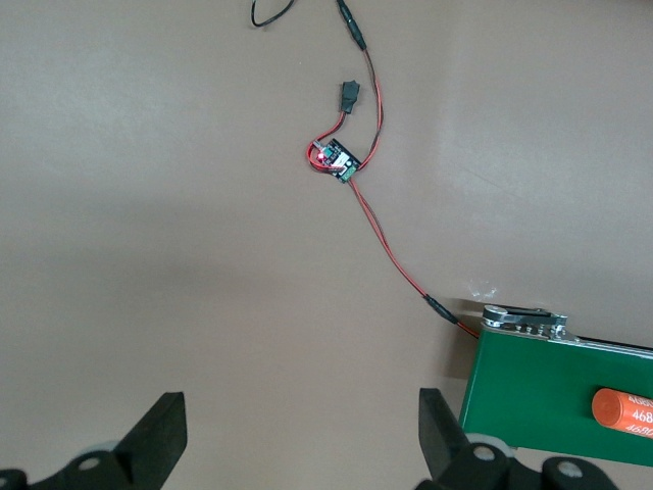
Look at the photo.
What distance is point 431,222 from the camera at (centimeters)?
It's about 53.1 cm away.
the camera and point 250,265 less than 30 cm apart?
no
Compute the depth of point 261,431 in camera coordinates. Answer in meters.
Roughly 0.582 m.
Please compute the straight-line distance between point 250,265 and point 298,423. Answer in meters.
That's roughly 0.245 m.
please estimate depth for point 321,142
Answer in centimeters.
51.2 cm, roughly.
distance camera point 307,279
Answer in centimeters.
About 54.3 cm.
